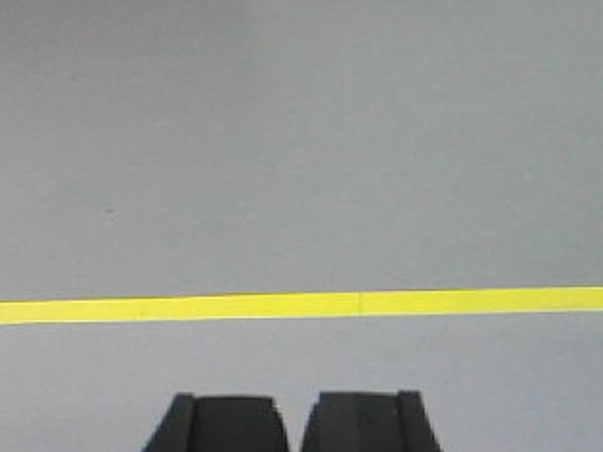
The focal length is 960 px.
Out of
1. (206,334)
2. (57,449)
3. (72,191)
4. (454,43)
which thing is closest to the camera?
(57,449)

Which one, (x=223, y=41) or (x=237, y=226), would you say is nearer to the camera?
(x=237, y=226)

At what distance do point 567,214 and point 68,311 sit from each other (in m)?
0.82

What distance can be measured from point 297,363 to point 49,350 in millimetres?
376

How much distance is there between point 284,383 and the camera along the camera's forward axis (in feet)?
4.35

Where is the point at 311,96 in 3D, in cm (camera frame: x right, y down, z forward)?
(2.0, -26.9, 198.1)

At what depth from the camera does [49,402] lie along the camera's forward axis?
1.35 metres

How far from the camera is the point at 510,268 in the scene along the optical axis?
1487 millimetres

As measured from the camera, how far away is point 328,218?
163.8 centimetres

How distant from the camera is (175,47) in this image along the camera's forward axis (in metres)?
2.23

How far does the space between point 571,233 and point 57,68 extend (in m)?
1.24

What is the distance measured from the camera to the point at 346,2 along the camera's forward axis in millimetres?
2337

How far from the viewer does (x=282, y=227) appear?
1.62 m

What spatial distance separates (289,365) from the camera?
53.53 inches

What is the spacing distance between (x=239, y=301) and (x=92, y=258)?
0.29 meters

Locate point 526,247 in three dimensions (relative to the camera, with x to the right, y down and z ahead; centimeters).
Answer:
(35.6, 3.4, 152.4)

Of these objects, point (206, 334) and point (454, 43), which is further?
point (454, 43)

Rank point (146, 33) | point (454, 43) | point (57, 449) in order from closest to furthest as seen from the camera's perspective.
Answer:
point (57, 449)
point (454, 43)
point (146, 33)

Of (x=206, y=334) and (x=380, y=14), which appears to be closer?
(x=206, y=334)

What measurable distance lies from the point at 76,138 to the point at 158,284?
0.53 meters

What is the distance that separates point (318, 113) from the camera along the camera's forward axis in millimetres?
1926

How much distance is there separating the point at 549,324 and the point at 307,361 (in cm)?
35.0

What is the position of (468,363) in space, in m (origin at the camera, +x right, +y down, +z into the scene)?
(0.230, 0.190, 1.331)
